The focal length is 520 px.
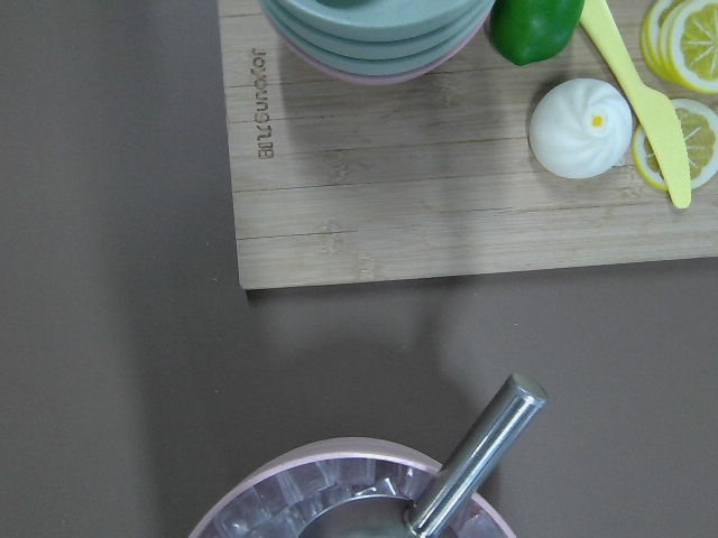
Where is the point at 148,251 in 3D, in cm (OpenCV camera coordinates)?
(-14.3, -1.1, 35.1)

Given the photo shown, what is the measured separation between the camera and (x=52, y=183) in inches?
13.81

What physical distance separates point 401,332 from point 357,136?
132 millimetres

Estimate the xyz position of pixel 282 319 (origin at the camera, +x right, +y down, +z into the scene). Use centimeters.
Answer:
(-5.3, 3.6, 35.1)

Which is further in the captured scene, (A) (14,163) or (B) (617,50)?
(A) (14,163)

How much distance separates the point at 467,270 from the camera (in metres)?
0.34

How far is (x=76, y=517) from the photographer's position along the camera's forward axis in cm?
36.1

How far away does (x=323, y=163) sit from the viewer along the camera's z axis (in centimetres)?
33.2

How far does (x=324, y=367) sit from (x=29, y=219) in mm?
225

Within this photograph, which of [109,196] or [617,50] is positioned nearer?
[617,50]

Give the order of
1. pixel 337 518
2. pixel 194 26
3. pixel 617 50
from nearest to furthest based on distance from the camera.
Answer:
pixel 337 518 < pixel 617 50 < pixel 194 26

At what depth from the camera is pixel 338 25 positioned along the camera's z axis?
0.22m

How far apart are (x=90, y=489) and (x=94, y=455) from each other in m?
0.02

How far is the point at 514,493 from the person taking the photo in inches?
13.93

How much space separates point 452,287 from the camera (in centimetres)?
34.8

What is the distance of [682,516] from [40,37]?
21.34 inches

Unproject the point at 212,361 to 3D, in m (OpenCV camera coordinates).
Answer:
(-0.101, 0.064, 0.354)

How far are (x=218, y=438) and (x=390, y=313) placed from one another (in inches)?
5.79

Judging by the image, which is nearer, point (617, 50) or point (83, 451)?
point (617, 50)

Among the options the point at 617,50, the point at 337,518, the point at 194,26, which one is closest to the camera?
the point at 337,518

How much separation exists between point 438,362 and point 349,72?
0.635ft

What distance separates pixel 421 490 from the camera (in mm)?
274

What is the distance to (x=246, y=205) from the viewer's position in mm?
335
